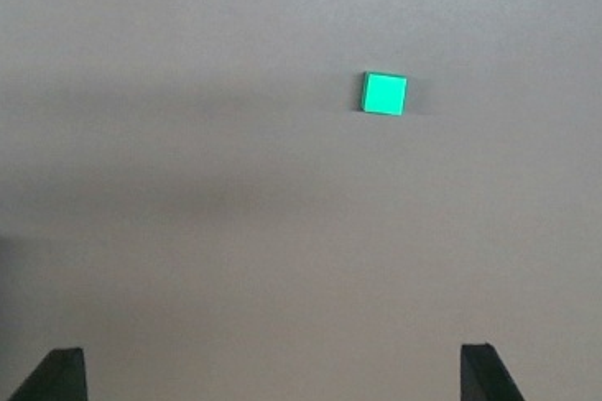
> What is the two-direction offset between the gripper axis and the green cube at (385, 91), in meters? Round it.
right by 0.08 / up by 0.04
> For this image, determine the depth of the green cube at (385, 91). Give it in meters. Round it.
0.59
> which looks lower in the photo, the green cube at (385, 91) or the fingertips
the fingertips
